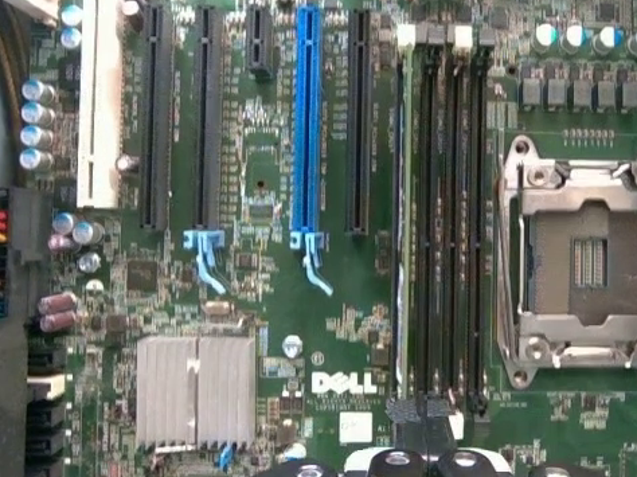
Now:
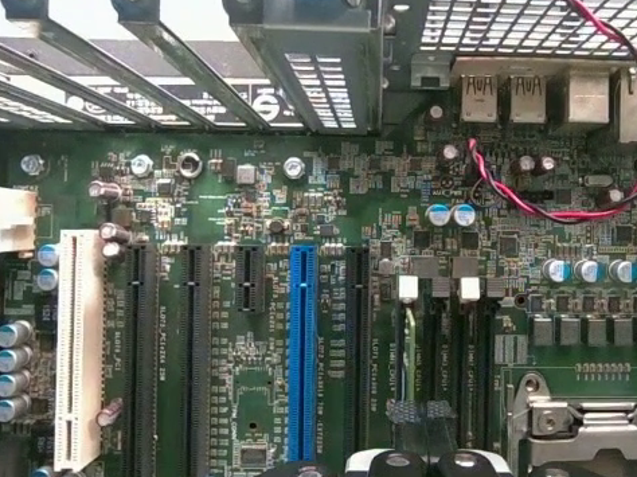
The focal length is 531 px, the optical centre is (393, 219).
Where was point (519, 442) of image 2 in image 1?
[510, 200]
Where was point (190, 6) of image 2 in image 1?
out of view
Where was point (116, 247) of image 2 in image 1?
[135, 7]
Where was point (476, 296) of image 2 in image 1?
[469, 45]
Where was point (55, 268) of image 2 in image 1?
[78, 26]
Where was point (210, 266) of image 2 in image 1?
[222, 32]
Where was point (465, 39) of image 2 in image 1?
out of view
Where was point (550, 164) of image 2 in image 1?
out of view
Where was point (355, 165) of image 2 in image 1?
out of view
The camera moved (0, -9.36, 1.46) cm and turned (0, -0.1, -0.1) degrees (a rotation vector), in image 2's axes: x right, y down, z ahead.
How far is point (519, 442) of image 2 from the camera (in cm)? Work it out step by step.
Same point in image 1: (510, 200)
Lens distortion: small
Without the rotation = (510, 200) rotated by (0, 0.1, 0.1) degrees = (511, 200)
Disparity in y = 200 - 442 = -242 px
Pixels from centre = 200 - 219 = -19 px
Depth = (focal length * move down - pixels from centre * move ahead) / disparity = (531 * (-9.36) - (-19) * 1.46) / (-242) = (-4970.16 - (-27.74)) / (-242) = -4942.42 / (-242) = 20.4 cm
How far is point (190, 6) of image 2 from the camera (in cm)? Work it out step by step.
Same point in image 1: out of view, so can't triangulate
Depth ≈ 9.9 cm
